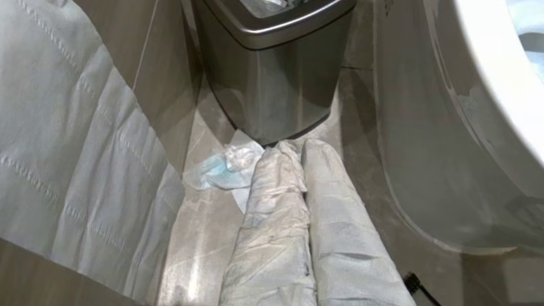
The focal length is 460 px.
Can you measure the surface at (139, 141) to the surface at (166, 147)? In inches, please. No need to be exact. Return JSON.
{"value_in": 16}
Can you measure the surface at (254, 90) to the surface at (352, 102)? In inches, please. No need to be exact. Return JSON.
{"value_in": 11}
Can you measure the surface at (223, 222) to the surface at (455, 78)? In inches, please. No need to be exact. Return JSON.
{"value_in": 17}
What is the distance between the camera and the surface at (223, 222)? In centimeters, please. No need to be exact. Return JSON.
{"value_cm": 74}
